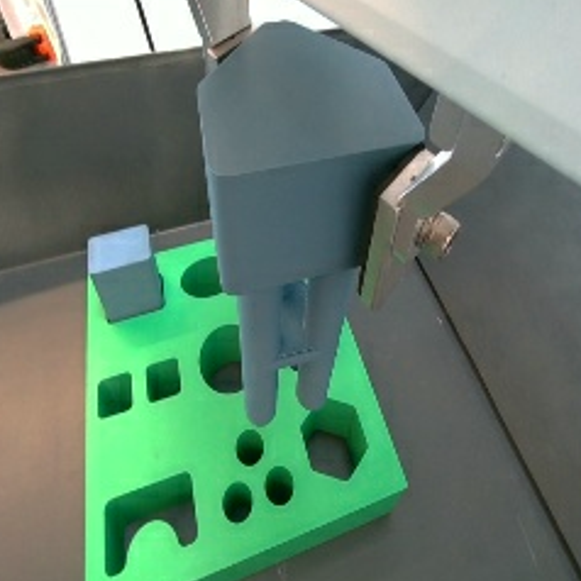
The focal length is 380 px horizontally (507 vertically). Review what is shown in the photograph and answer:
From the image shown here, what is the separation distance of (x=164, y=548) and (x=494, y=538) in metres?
0.266

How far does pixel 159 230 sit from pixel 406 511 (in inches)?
14.02

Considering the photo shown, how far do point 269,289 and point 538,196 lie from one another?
34.9 cm

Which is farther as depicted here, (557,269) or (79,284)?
(79,284)

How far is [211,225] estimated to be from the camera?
0.471m

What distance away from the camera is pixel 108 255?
1.033ft

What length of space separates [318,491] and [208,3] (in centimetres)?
24.8

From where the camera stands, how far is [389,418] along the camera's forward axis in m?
0.368

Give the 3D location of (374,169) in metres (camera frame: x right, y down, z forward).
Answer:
(0.026, -0.028, 0.116)

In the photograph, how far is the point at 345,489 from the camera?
28.6 centimetres

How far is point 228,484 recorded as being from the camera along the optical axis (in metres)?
0.282

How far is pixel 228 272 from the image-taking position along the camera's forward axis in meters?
0.134

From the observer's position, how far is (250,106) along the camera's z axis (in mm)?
120

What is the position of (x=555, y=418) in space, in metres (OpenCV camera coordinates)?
(0.234, 0.085, 0.336)

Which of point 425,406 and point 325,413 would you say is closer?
point 325,413

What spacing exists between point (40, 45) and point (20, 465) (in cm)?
30.7

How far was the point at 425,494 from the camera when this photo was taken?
335mm

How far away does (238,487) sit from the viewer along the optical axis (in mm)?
288

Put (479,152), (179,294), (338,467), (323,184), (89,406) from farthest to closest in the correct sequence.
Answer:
(179,294), (338,467), (89,406), (323,184), (479,152)

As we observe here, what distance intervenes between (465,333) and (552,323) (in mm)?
80

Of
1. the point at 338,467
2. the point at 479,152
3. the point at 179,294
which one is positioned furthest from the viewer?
the point at 179,294

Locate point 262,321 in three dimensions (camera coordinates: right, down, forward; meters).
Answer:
(-0.012, 0.010, 0.167)

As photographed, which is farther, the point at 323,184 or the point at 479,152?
the point at 323,184
